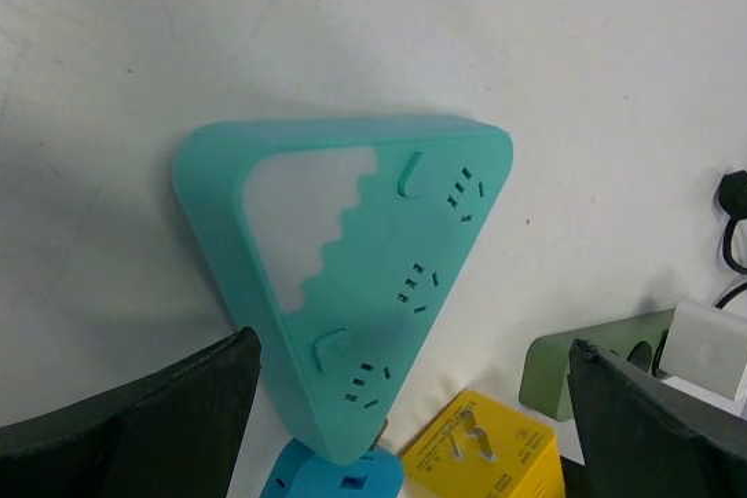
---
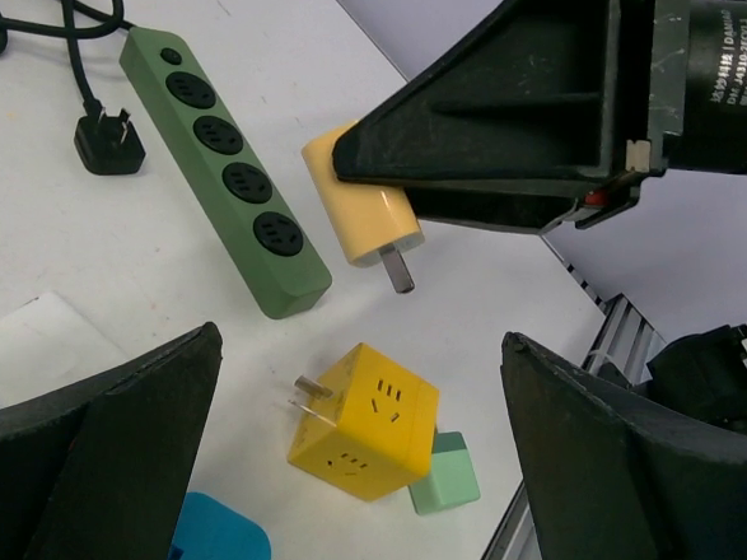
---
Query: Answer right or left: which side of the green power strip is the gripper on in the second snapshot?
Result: right
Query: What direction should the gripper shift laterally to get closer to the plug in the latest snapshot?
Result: left
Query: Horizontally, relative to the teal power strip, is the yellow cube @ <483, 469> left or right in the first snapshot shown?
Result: right
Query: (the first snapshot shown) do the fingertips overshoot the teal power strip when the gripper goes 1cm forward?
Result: no
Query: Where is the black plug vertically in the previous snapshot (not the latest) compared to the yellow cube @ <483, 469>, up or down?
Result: up
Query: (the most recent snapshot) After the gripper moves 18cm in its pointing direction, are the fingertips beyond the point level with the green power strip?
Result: yes
